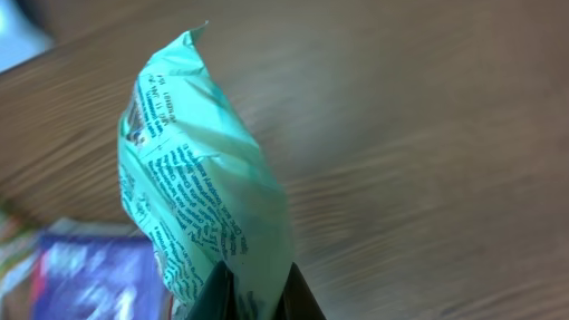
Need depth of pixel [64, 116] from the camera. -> 35.6 centimeters
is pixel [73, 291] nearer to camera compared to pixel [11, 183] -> yes
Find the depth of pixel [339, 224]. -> 35.2 centimeters
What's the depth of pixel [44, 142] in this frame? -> 35.7 centimeters
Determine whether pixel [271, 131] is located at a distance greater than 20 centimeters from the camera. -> yes
